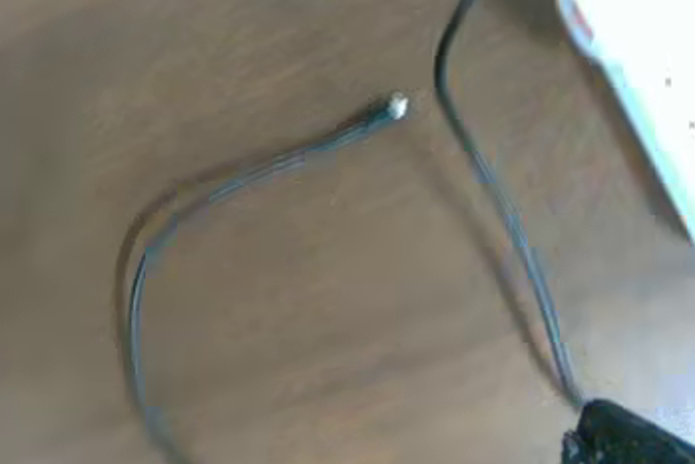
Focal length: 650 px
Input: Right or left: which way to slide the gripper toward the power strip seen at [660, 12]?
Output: Should be right.
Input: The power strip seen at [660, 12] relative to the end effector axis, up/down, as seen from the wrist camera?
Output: A correction of 1.0 inches up.
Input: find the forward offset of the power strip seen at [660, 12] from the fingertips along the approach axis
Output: About 8.4 inches, forward only.
